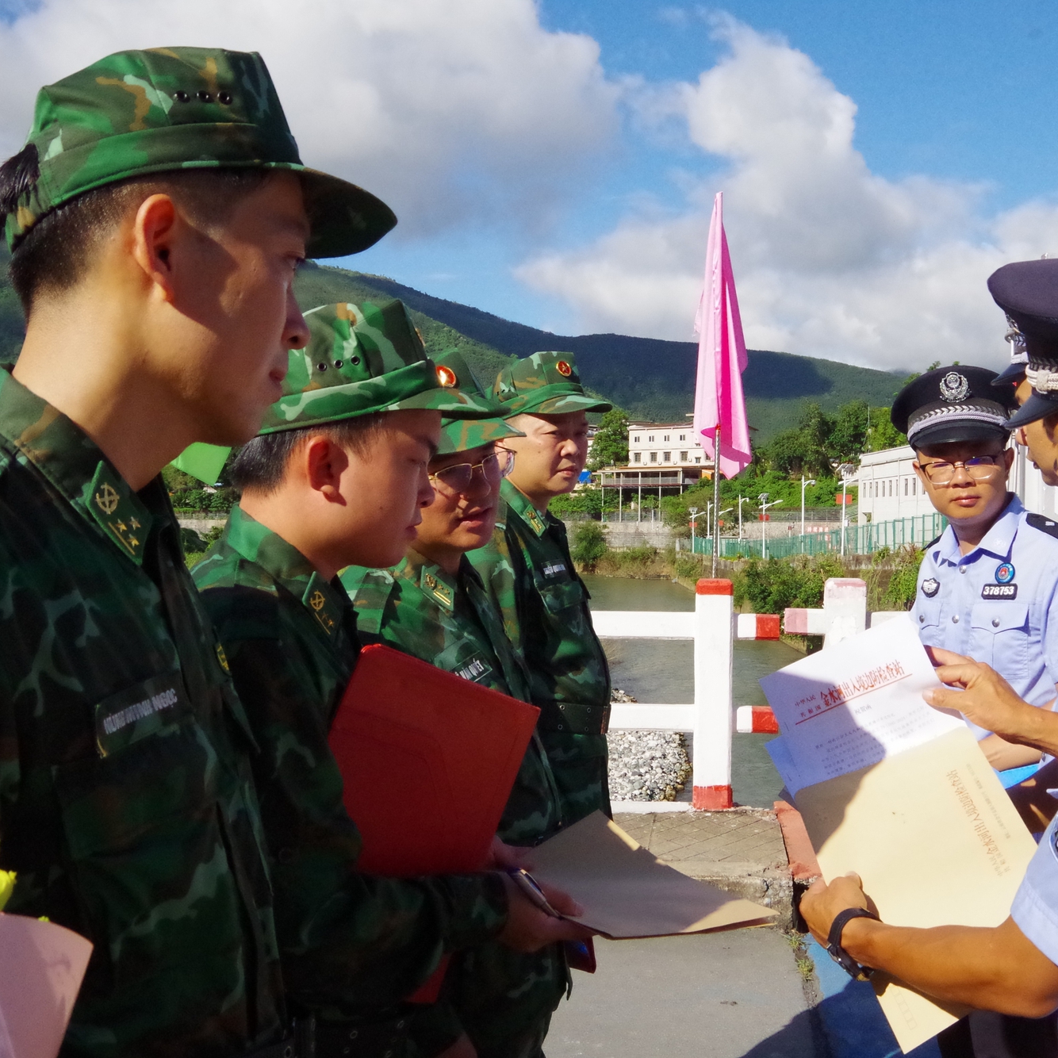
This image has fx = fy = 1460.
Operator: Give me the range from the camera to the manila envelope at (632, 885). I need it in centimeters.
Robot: About 150 cm.
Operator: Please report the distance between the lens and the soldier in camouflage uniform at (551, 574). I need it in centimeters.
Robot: Maybe 237 cm.
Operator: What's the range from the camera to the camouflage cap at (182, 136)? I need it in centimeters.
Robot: Depth: 108 cm.
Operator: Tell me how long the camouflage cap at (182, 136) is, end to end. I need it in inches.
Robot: Somewhere around 11 in.
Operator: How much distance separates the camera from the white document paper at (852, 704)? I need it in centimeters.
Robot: Around 162 cm.
